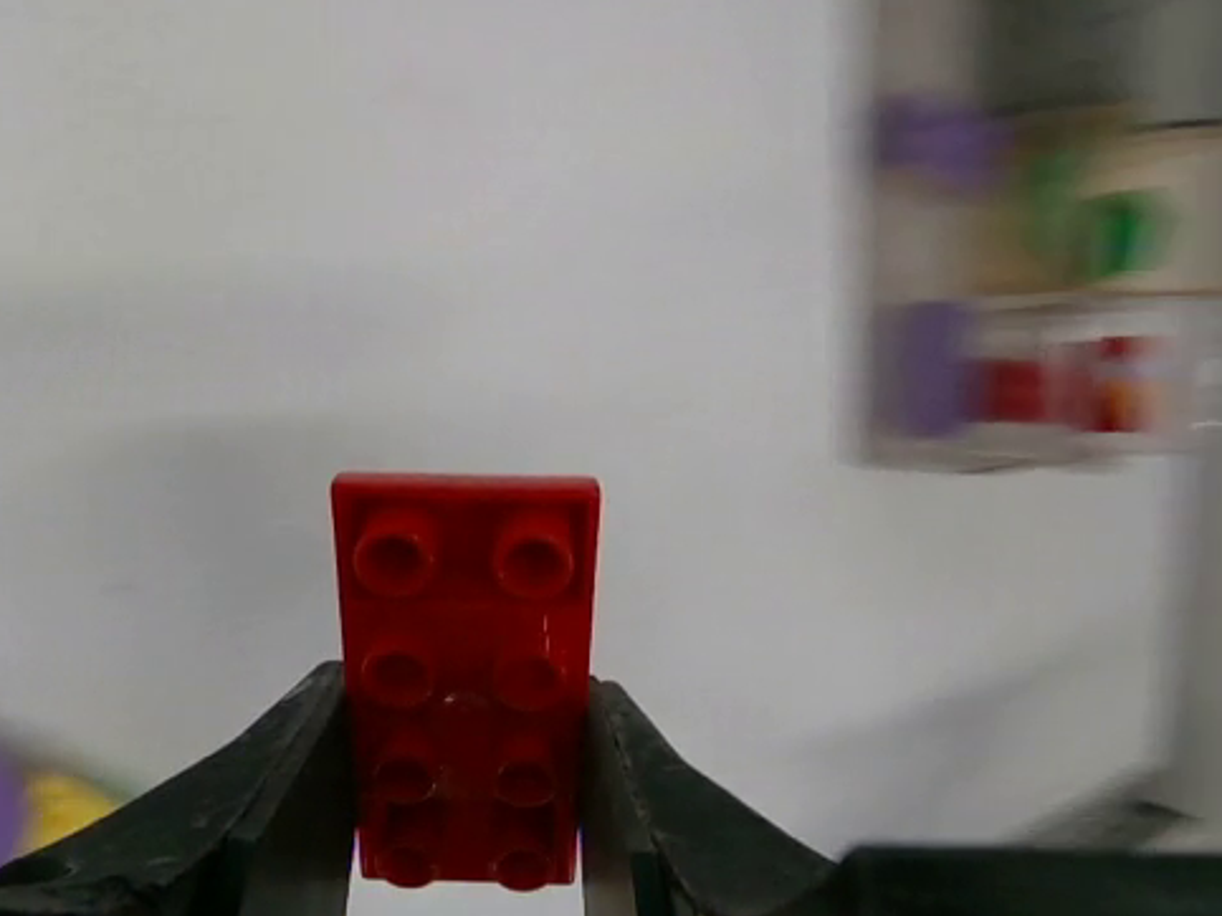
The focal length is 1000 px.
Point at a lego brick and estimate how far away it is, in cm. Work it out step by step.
Position in the image: (466, 573)
Opposite edges: (348, 679), (586, 685)
Apparent size = sqrt((586 - 348)^2 + (685 - 679)^2) = 238 px
True size: about 3.1 cm
Depth = focal length * true size / apparent size = 1000 * 3.1 / 238 = 13.0 cm
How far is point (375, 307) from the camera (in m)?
0.338
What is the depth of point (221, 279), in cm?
30.7
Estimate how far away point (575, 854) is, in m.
0.143
